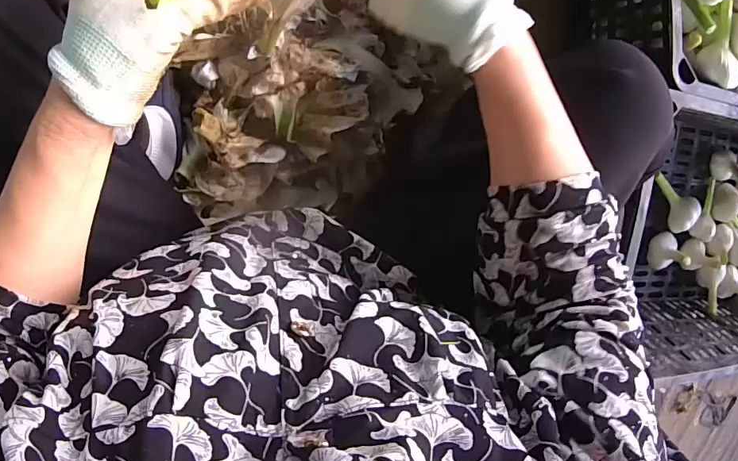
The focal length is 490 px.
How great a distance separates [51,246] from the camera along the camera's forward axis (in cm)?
23.7

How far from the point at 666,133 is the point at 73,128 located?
0.395 m

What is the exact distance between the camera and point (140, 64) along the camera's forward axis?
19.6 cm

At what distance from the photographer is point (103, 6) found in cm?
17.9

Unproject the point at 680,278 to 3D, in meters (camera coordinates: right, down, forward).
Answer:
(0.478, 0.085, 0.638)

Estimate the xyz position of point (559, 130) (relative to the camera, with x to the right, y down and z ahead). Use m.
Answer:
(0.117, -0.057, 0.279)

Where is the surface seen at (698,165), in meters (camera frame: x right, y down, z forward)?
(0.492, -0.077, 0.602)

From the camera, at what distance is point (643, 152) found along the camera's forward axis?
32.3cm

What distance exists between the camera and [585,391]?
24.2cm

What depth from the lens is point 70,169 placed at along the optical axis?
8.72 inches

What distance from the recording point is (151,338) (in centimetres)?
20.8

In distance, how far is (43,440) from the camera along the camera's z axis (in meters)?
0.151

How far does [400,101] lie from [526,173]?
33.9cm

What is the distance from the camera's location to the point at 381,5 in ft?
0.879

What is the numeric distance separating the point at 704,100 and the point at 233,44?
0.509m
